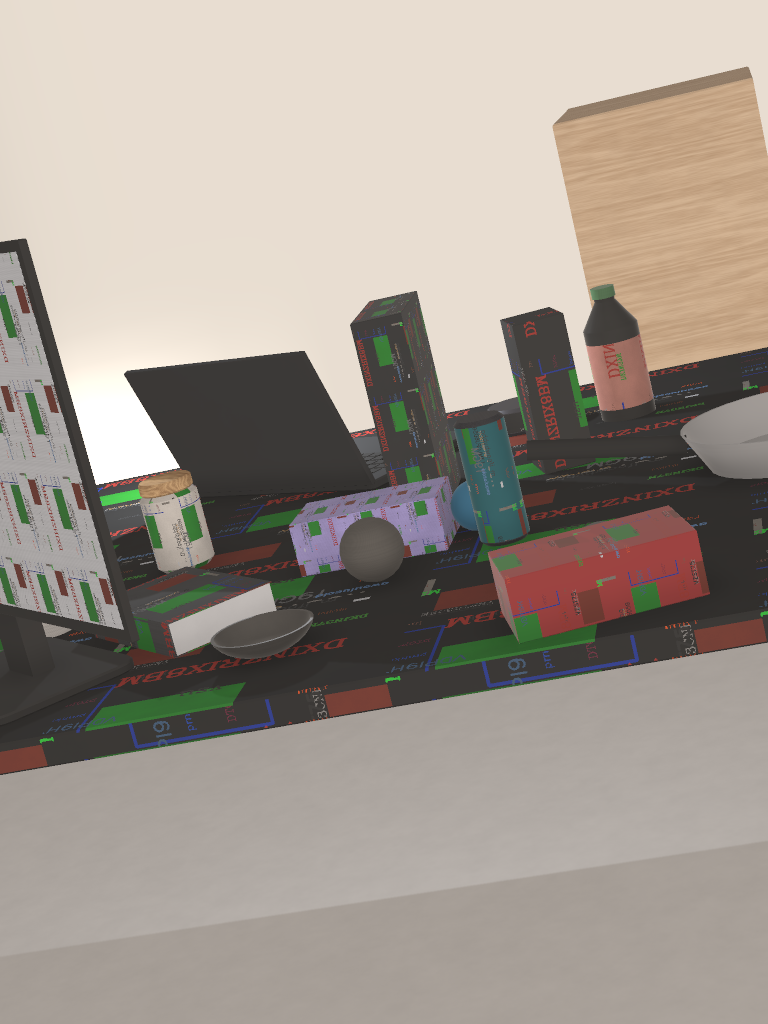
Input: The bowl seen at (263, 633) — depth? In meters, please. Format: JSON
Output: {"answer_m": 1.89}
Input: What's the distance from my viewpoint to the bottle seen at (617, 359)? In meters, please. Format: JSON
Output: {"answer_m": 2.43}
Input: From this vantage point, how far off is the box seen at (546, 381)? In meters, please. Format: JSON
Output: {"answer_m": 2.25}
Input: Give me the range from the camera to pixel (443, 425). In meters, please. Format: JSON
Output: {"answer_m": 2.30}
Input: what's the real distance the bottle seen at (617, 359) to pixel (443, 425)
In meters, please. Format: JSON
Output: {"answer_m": 0.27}
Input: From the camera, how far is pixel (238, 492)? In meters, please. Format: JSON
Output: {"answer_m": 2.57}
